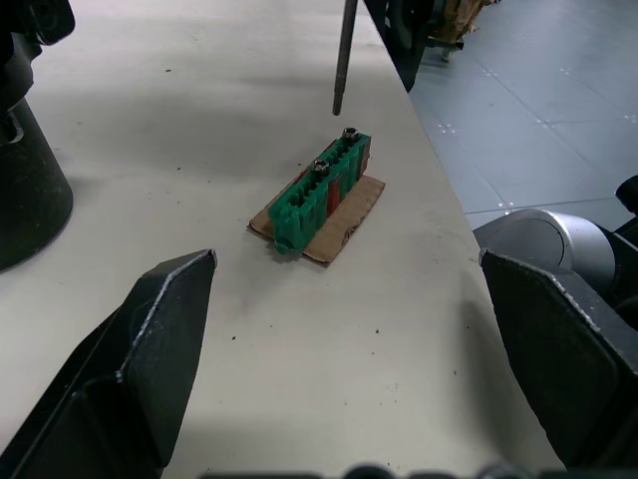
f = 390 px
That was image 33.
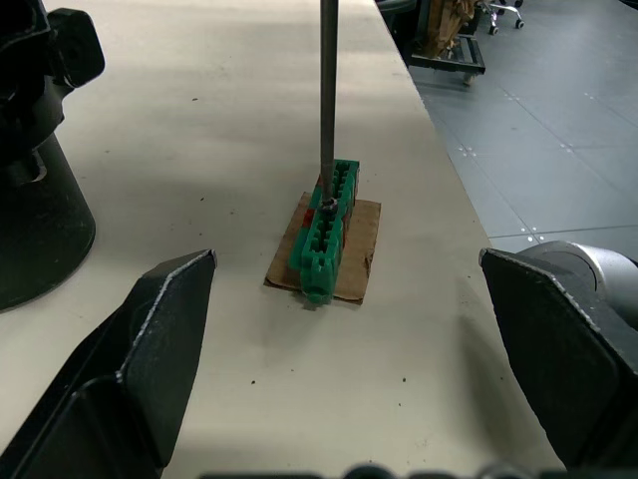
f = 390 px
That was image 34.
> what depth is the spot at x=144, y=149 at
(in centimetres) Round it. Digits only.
16
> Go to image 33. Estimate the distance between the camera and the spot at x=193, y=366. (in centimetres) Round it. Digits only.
9
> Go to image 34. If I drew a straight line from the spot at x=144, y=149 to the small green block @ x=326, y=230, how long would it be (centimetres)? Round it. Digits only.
9
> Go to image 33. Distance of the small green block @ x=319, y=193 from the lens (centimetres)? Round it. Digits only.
11
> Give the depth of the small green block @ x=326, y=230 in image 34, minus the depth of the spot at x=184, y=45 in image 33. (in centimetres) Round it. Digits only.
-10
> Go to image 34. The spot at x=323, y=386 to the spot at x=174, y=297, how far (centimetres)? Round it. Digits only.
4
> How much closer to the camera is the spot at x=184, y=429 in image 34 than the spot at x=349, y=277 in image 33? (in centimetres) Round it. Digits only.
3
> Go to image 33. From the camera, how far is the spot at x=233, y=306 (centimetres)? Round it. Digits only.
10
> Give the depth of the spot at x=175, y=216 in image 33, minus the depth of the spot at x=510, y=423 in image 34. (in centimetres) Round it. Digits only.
4
